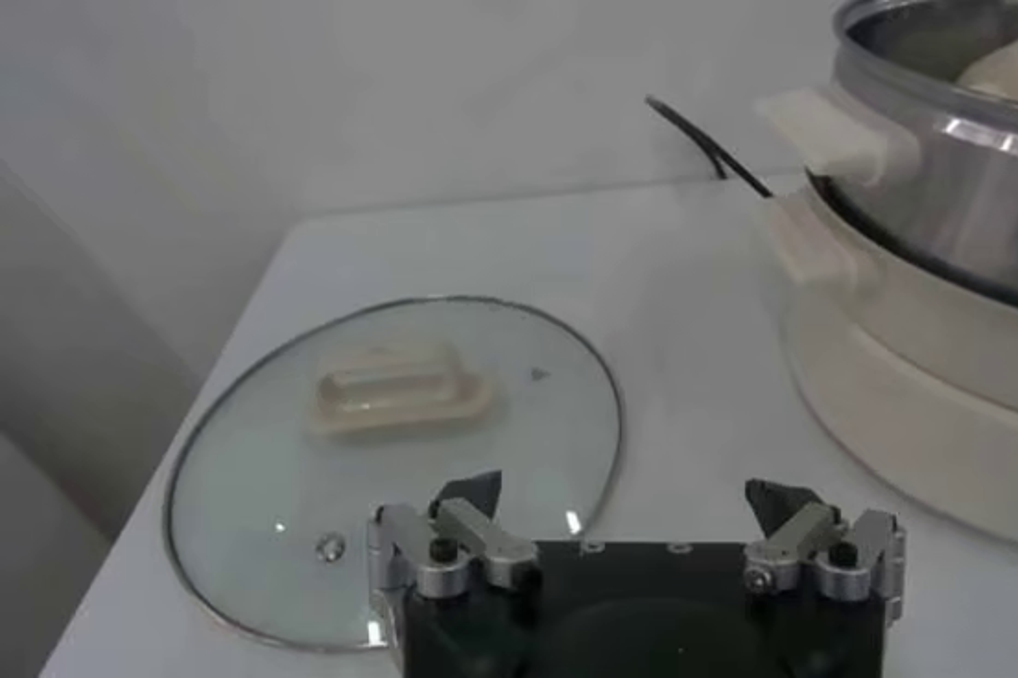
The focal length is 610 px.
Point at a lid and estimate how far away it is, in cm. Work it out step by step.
Position in the image: (432, 391)
Edges: (182, 579), (591, 348)
Apparent size = sqrt((591 - 182)**2 + (579 - 348)**2) = 470 px
True size ~ 28.6 cm
Distance = focal length * true size / apparent size = 610 * 28.6 / 470 = 37.1 cm
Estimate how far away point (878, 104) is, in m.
0.276
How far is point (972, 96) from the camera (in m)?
0.240
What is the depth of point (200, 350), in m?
0.711
